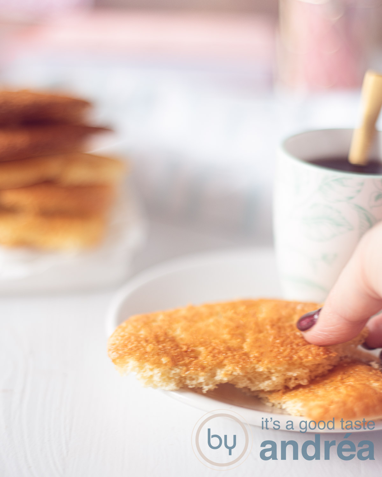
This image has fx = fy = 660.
- the golden brown cake at pixel (224, 347) camera distance (cm): 26.4
- the surface at (48, 231) depth (cm): 38.5
- the surface at (88, 299) distance to camera (cm): 38.1
- camera range to the surface at (14, 214) (cm): 38.9
- estimated depth of the surface at (48, 99) (cm): 38.3
